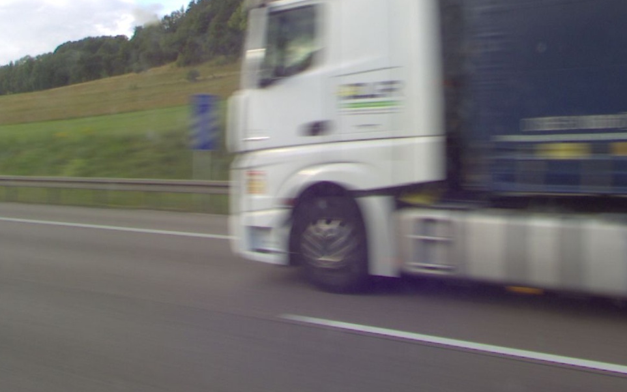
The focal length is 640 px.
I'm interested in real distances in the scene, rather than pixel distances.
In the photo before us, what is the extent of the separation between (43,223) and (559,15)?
11158 millimetres

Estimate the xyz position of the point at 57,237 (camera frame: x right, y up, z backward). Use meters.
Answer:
(-4.41, -0.69, -11.05)

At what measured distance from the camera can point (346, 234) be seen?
6628 mm

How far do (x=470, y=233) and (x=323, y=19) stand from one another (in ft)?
8.06

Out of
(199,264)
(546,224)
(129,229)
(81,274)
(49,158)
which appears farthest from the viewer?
(49,158)

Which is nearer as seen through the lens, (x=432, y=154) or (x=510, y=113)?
(x=432, y=154)

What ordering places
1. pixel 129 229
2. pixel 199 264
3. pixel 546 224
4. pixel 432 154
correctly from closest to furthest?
pixel 546 224, pixel 432 154, pixel 199 264, pixel 129 229

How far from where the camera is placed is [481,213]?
6046 mm

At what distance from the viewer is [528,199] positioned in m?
7.12

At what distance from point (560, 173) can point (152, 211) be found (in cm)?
1221

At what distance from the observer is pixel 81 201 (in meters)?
18.9

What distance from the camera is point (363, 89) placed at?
6.42 meters

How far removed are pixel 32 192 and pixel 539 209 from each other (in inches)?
754

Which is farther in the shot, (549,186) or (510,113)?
(510,113)

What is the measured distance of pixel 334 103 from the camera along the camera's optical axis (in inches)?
260

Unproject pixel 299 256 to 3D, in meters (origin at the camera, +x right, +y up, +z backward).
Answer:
(-0.15, -0.61, -6.90)

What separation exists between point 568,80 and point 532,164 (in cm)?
187

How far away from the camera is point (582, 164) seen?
539 centimetres

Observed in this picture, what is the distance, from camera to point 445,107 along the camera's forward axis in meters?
5.95

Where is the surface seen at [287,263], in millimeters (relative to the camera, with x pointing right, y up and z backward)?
(-350, -852, -8614)

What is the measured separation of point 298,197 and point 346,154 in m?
0.73

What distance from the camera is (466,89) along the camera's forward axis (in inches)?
230
